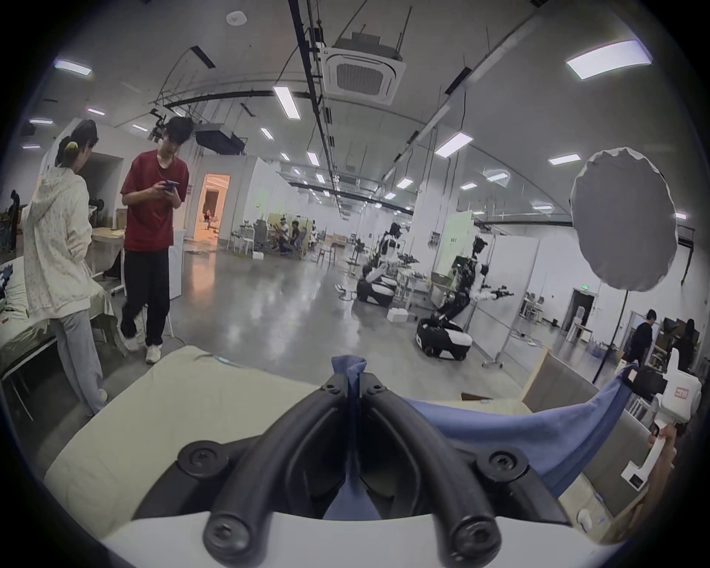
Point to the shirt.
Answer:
(517, 427)

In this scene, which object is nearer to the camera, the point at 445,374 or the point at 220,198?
the point at 445,374

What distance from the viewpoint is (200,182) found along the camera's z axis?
535.6cm

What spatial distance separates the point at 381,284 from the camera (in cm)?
421.8

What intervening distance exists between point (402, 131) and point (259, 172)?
4.910 meters

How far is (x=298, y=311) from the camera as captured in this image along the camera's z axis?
286.4 cm

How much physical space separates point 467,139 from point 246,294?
4.621 m

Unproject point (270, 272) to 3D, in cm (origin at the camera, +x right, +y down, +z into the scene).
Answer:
(-187.6, -27.3, 444.1)

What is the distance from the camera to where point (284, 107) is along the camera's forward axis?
3014 mm

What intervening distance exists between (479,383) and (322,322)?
2078 millimetres

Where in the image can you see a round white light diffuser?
(622, 220)

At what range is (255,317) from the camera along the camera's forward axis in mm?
2343

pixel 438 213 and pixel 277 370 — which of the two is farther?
pixel 438 213

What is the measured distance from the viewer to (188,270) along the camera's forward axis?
3095mm

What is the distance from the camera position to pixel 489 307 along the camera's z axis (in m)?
2.796

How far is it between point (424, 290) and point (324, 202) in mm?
4853

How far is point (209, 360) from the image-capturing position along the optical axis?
0.781 metres

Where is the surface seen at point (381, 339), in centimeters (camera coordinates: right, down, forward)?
(34.2, 69.5, 261.7)

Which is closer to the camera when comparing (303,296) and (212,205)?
(303,296)
